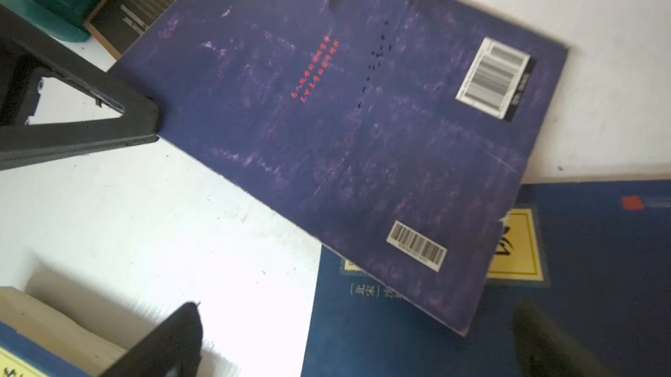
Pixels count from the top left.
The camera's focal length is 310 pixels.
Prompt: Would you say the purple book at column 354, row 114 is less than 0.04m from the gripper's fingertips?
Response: no

